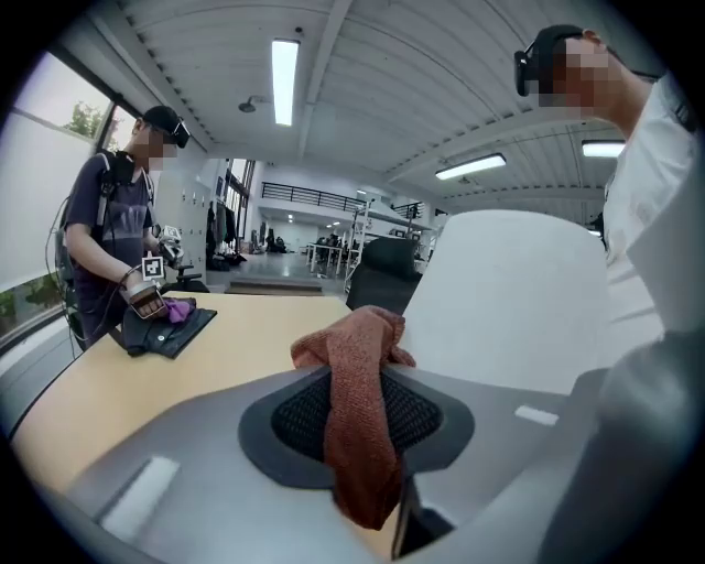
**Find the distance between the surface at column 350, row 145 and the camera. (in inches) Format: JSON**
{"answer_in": 97.2}

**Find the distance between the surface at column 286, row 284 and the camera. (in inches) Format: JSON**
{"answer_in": 119.0}

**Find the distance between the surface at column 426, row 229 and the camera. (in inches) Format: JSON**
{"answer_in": 148.0}

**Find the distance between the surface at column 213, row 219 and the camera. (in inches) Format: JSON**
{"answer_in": 103.0}

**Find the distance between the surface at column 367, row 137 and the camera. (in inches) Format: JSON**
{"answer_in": 84.3}

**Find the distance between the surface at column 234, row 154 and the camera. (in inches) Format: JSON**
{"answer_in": 91.7}

